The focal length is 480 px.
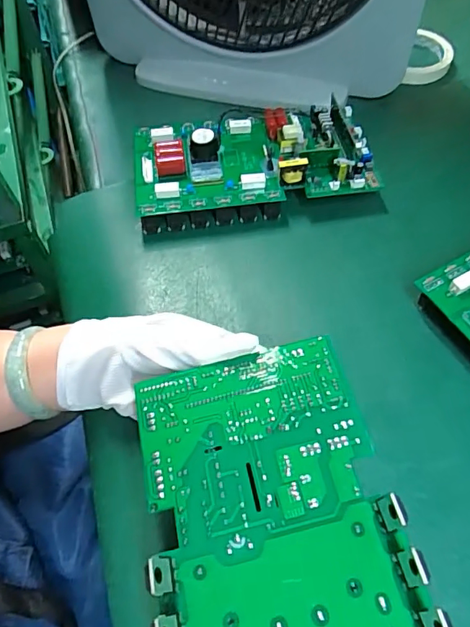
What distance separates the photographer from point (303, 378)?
0.972 ft

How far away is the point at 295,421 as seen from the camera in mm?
283

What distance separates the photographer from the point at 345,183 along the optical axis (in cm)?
43.4

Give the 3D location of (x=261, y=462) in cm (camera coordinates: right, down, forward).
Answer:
(1.5, 8.1, 27.4)

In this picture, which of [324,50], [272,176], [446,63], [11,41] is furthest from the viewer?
[11,41]

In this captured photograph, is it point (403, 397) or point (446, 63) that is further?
point (446, 63)

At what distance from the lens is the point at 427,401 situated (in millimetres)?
363

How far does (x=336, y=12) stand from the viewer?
471 mm

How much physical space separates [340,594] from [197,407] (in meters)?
0.118

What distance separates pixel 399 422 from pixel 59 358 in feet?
0.804

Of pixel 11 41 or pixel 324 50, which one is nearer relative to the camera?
pixel 324 50

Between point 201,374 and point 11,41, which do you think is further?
point 11,41

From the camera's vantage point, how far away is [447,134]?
50.7cm

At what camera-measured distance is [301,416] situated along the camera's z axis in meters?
0.285

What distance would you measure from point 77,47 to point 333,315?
1.606 feet

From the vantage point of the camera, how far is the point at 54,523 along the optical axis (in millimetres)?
404

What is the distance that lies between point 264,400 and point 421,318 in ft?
0.586

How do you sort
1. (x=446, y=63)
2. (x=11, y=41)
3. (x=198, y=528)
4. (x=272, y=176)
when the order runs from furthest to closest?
(x=11, y=41) → (x=446, y=63) → (x=272, y=176) → (x=198, y=528)

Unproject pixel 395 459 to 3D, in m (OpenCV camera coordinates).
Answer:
(0.111, 0.099, 0.345)

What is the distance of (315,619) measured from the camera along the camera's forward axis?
9.41 inches

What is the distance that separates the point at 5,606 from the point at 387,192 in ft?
1.480

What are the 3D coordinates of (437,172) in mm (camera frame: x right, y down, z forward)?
(206, -144, 480)

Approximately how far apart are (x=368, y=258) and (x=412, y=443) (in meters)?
0.158
